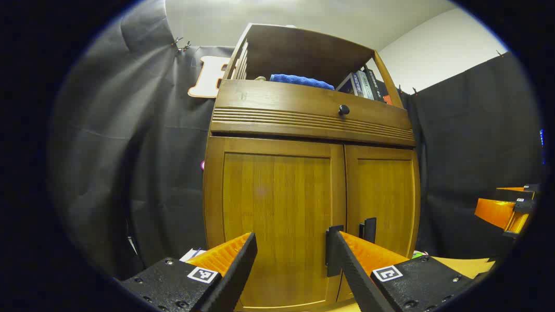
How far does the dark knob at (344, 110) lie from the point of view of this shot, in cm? 33.6
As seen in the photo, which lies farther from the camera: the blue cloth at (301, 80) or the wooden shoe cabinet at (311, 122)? blue cloth
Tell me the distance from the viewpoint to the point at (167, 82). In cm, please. 60.8
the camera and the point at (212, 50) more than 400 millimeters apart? Yep.
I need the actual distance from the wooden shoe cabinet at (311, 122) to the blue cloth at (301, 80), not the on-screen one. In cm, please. 16.2
